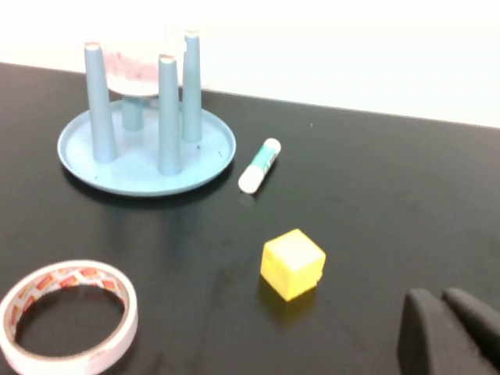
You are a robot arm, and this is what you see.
What's the grasp width for the yellow cube?
I'd say 2.1 inches.
I need the width of the glue stick.
I'd say 0.8 inches.
Guess how far the glue stick is from the lens.
Depth: 19.1 inches.
what's the real distance the yellow cube at <292, 265> to the glue stick at <251, 180>
About 5.6 inches.
What's the camera's distance to the yellow cube?
Roughly 14.3 inches from the viewpoint.
